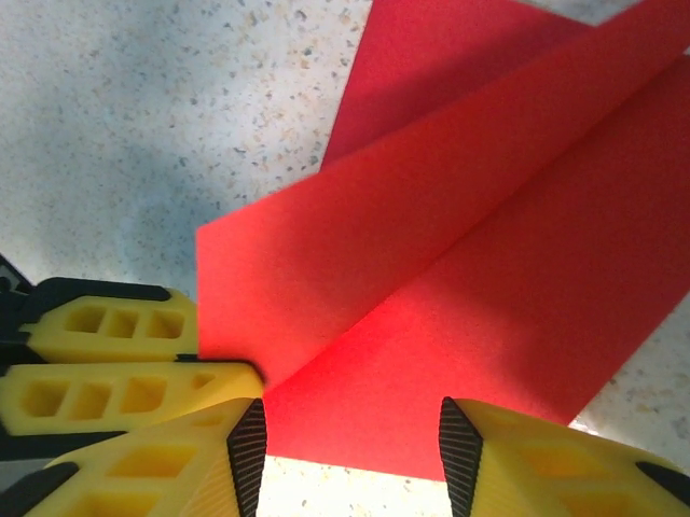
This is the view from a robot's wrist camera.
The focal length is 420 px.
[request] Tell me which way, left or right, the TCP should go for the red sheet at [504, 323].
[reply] From what I can see, right.
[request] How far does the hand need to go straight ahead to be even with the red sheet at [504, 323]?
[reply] The red sheet at [504, 323] is 1.7 centimeters ahead.
